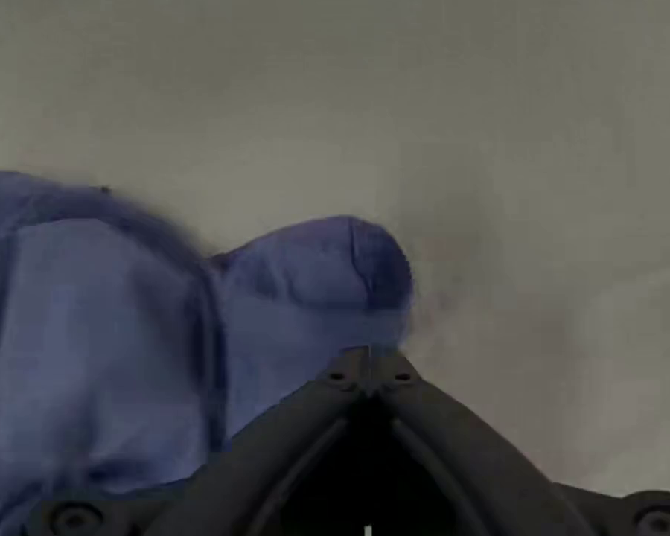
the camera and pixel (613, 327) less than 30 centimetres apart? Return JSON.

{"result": true}

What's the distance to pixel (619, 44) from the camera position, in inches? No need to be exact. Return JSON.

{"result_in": 9}

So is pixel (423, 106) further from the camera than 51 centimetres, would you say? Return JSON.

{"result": false}

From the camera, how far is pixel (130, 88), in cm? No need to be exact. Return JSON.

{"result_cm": 27}

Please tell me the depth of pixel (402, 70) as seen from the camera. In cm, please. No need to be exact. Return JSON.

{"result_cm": 24}

